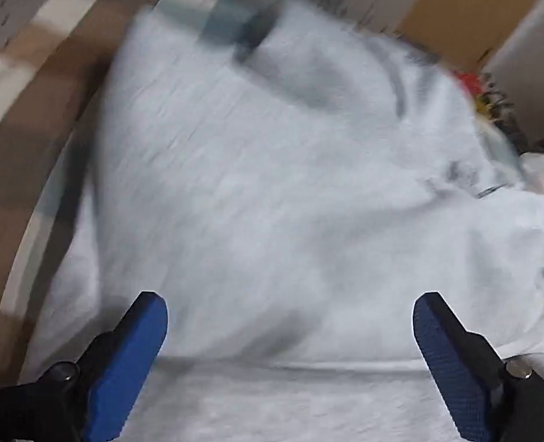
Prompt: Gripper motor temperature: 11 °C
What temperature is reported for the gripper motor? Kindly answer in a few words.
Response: 11 °C

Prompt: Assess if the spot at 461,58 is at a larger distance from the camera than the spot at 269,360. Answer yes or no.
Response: yes

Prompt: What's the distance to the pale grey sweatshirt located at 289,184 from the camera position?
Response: 8.4 in.

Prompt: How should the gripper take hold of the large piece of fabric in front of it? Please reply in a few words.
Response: Pinch a fold or edge gently.

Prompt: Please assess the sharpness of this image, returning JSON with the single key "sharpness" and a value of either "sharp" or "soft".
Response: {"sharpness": "soft"}

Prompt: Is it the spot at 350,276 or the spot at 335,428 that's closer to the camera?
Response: The spot at 335,428 is closer.

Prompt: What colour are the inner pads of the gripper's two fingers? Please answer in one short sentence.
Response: The inner pads of the gripper's fingers are blue.

